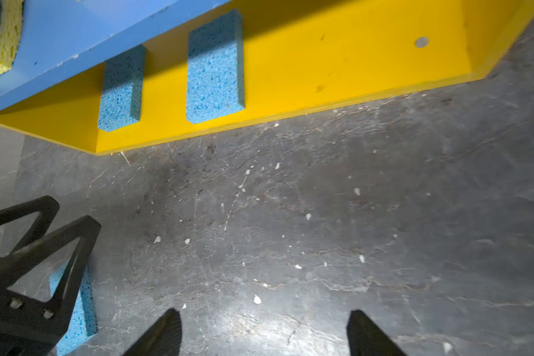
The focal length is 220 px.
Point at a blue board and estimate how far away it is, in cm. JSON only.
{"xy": [74, 34], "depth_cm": 16.5}
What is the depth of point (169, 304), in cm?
27.2
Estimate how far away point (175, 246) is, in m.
0.281
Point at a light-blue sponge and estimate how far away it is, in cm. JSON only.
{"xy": [83, 324], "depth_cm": 31.0}
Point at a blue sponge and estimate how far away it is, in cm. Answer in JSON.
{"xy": [214, 96], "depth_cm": 25.6}
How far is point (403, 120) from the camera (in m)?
0.196
